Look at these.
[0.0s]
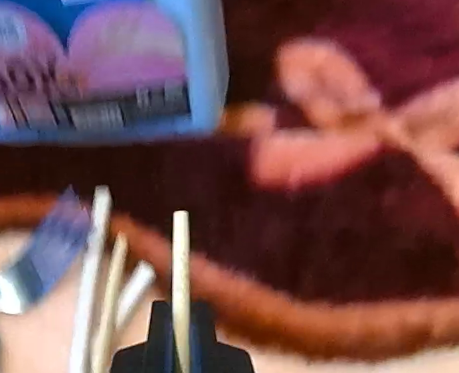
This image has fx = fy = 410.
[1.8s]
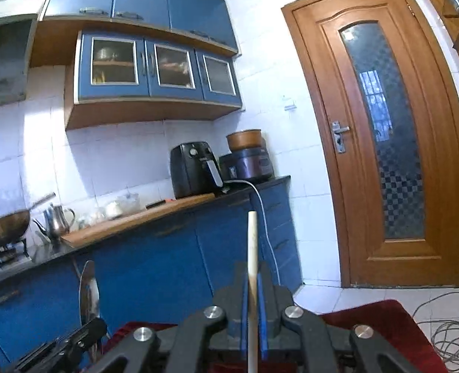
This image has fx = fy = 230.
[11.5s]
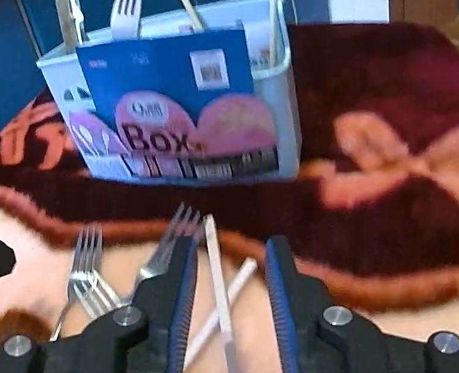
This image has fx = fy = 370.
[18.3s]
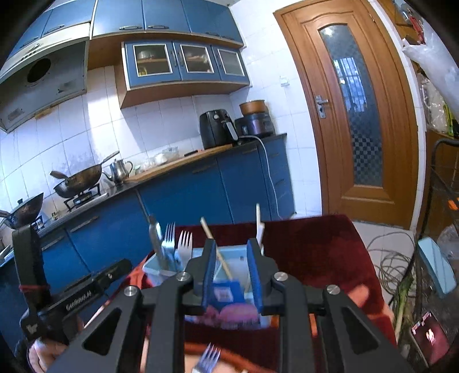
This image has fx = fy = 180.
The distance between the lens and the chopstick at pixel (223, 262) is 25.4 cm.
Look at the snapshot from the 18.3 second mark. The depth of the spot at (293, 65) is 105.0 cm.
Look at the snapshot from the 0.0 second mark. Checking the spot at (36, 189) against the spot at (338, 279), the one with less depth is the spot at (338, 279).
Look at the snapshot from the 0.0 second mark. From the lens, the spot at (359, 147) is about 19.3 cm away.
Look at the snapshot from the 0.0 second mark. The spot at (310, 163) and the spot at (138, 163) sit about 8.4 cm from each other.
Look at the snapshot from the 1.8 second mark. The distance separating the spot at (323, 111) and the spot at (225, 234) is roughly 88.8 cm.
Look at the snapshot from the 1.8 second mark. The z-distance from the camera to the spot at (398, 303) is 28.5 cm.
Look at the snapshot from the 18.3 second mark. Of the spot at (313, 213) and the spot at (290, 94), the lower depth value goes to the spot at (290, 94).
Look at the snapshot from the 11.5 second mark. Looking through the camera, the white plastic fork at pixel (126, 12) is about 27.1 cm away.
